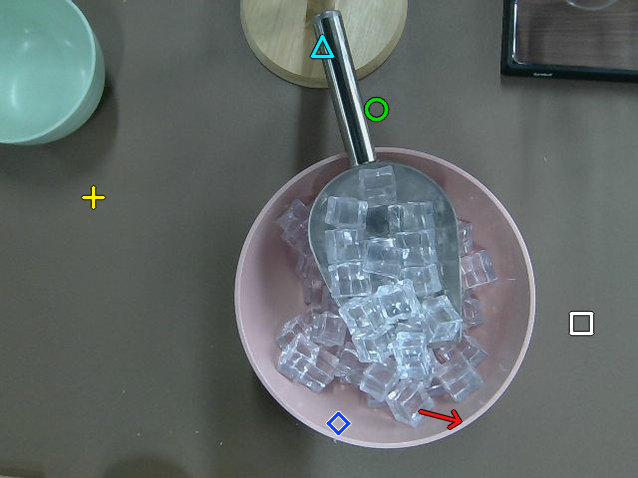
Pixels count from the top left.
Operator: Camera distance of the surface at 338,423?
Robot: 314 millimeters
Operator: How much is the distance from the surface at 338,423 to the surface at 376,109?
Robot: 264 millimeters
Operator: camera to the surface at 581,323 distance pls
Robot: 392 millimeters
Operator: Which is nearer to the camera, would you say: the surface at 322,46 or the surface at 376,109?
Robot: the surface at 322,46
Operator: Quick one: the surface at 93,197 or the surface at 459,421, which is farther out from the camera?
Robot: the surface at 93,197
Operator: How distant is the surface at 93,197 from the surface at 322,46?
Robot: 259 millimeters
